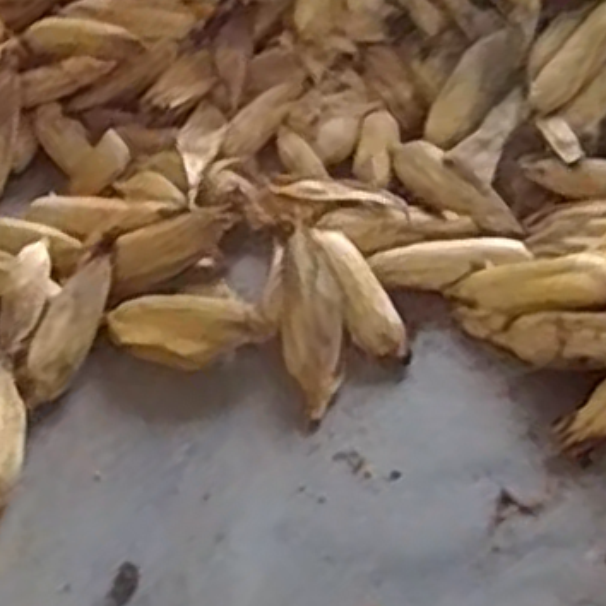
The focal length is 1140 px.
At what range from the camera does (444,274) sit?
137.4cm

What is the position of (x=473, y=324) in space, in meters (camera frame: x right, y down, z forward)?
(0.196, 0.024, 1.333)

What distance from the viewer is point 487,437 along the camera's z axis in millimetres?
1244

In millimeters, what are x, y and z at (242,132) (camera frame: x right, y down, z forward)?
(-84, -235, 1562)

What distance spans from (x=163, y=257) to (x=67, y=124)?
0.326 meters

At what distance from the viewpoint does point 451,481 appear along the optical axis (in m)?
1.207

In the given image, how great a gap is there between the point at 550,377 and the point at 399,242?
24.6 centimetres

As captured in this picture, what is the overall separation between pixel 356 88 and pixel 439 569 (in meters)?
0.734

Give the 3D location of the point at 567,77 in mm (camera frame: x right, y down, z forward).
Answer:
(352, -300, 1527)

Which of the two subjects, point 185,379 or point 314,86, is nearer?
point 185,379

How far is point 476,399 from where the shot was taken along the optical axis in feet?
4.195

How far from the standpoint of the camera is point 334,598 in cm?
112.0

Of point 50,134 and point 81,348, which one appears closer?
point 81,348

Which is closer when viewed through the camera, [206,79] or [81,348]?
[81,348]

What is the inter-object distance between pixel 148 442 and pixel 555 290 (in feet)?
1.587

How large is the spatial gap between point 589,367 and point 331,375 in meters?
0.278

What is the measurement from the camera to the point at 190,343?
131.4 centimetres

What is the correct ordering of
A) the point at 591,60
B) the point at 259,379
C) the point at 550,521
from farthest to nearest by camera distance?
the point at 591,60
the point at 259,379
the point at 550,521

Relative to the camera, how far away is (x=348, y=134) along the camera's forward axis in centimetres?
154.7

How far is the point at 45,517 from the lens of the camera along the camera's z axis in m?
1.190

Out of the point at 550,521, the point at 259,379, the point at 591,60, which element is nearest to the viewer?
the point at 550,521

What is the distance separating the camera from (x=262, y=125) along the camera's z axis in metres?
1.576

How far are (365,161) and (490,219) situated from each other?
18.8 cm
